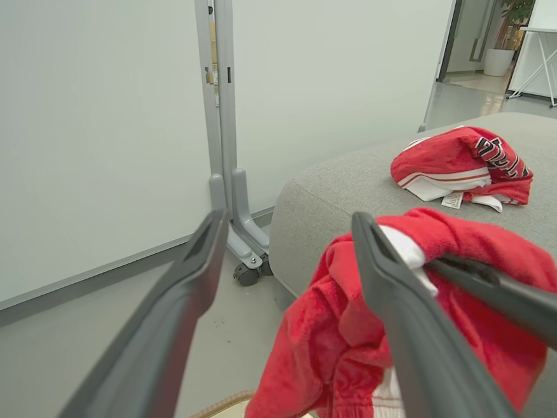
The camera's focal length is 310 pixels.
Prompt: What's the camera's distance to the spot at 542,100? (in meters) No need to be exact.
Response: 3.07 m.

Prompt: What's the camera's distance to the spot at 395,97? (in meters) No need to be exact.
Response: 1.15 m.

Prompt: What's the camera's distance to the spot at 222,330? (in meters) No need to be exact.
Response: 0.68 m.

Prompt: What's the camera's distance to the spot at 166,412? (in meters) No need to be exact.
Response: 0.06 m.

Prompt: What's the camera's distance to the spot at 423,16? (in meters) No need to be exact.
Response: 1.06 m.

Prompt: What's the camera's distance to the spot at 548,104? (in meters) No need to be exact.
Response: 3.01 m.

